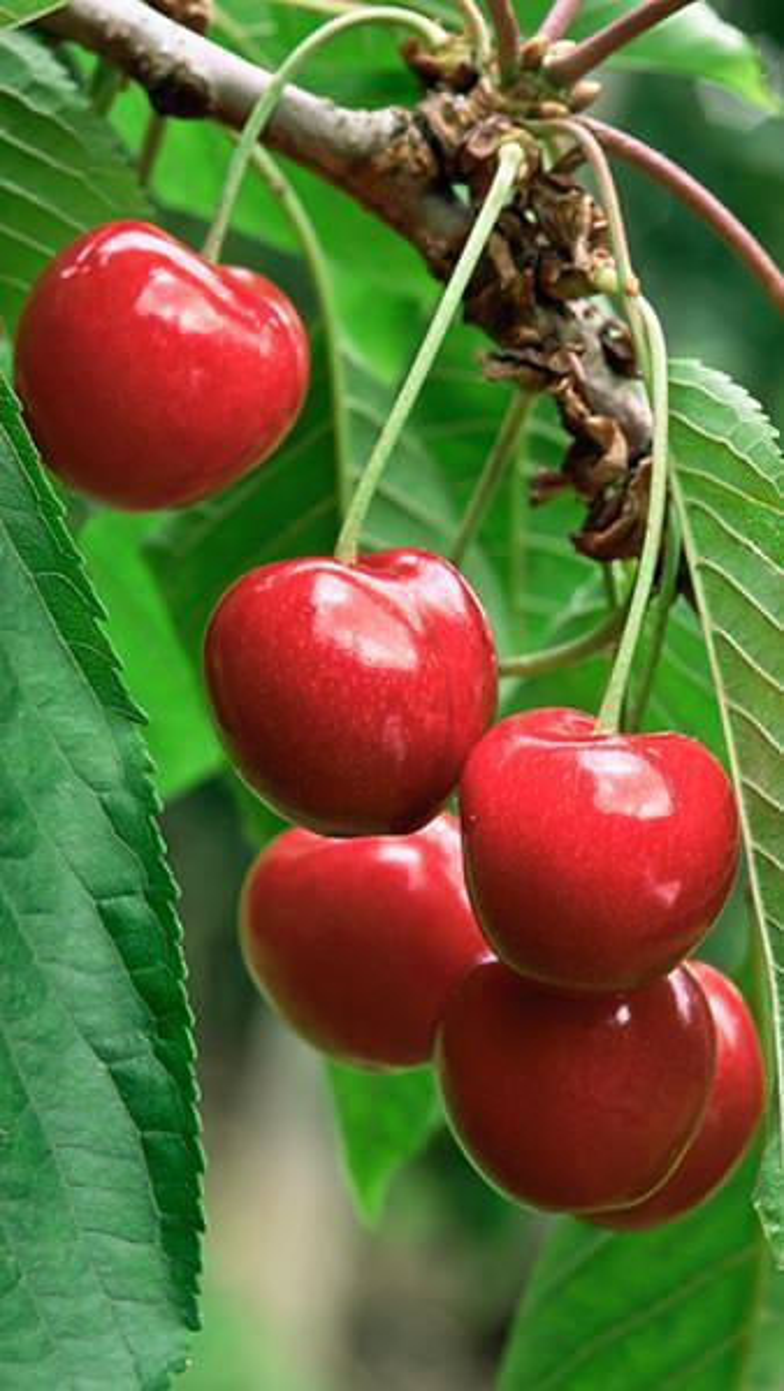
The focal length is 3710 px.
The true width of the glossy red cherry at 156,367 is 2.4 cm.
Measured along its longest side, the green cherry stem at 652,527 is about 3.5 cm.
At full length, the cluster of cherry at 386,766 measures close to 9.6 cm.
